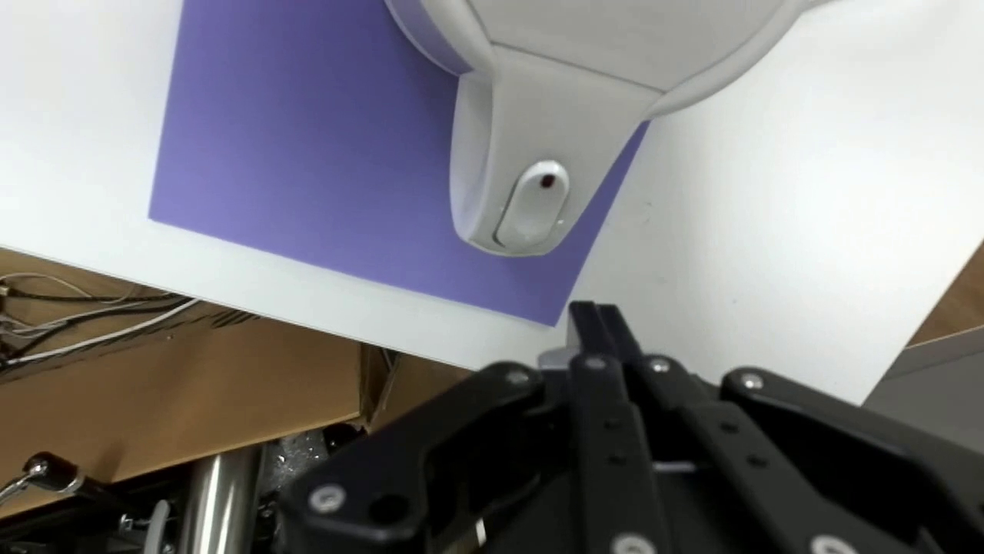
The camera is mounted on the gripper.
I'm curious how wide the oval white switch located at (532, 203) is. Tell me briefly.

roughly 16 mm

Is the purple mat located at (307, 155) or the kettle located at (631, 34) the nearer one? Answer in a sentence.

Pretty sure it's the kettle.

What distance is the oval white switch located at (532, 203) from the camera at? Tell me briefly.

About 171 mm from the camera.

